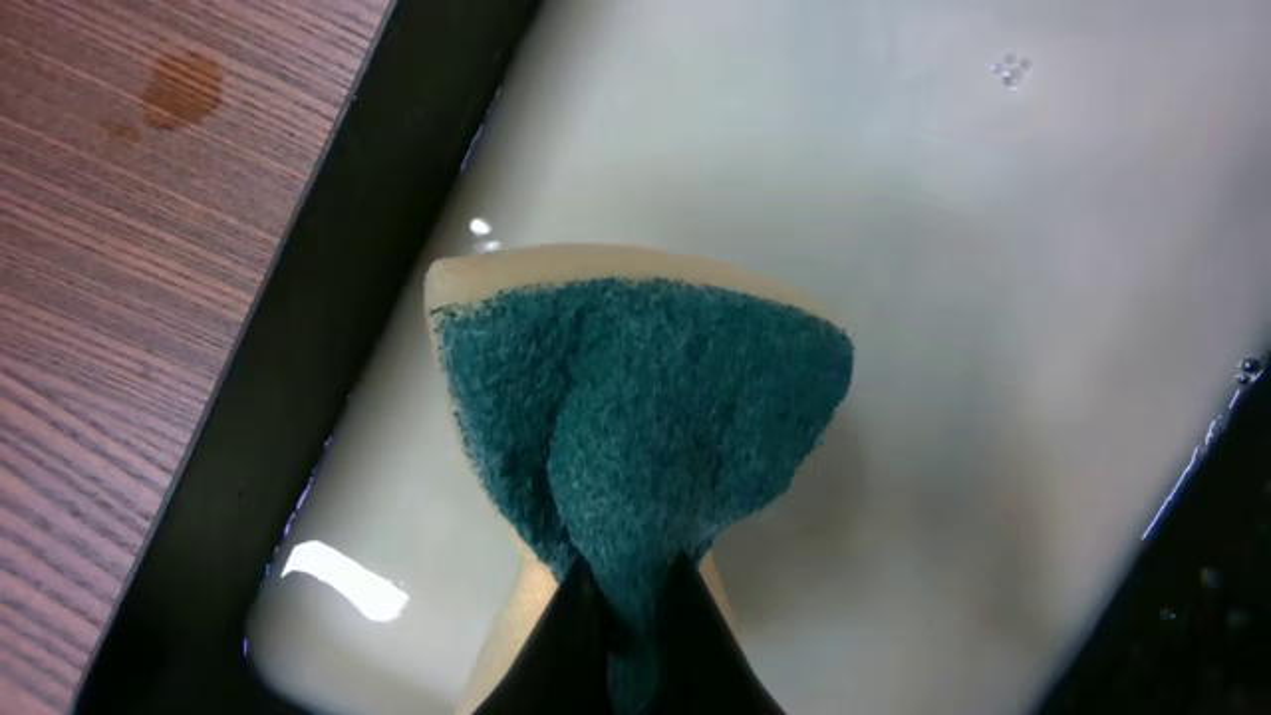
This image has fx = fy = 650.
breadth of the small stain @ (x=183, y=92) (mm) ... 18
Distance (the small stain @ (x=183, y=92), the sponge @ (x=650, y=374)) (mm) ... 131
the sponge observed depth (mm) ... 91
